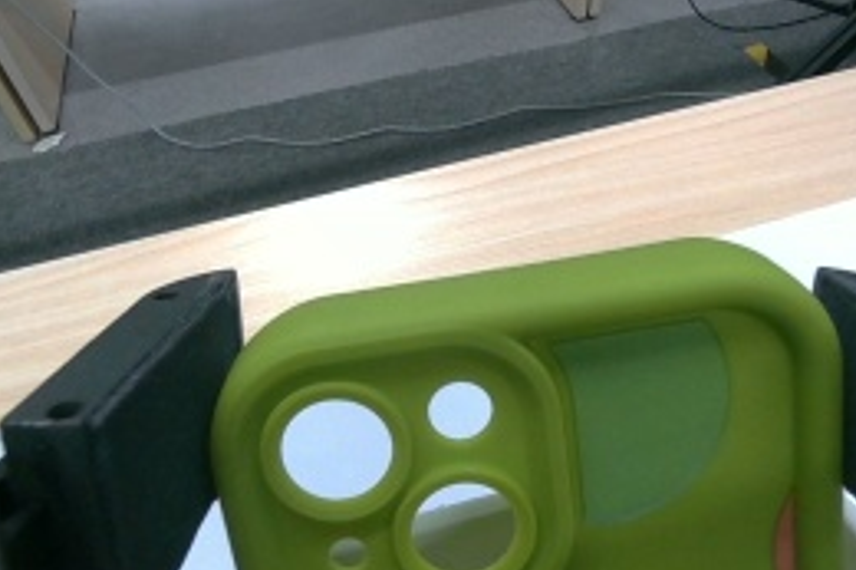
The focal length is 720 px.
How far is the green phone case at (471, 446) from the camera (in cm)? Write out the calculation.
Actual size: about 7.3 cm
Edges: (212, 446), (837, 446)
Size in pixels = 837 - 212 = 625 px
Distance from the camera = focal length * actual size / size in pixels = 720 * 7.3 / 625 = 8.4 cm
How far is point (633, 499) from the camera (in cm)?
8.4
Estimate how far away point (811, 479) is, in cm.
8.4
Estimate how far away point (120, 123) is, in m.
1.477
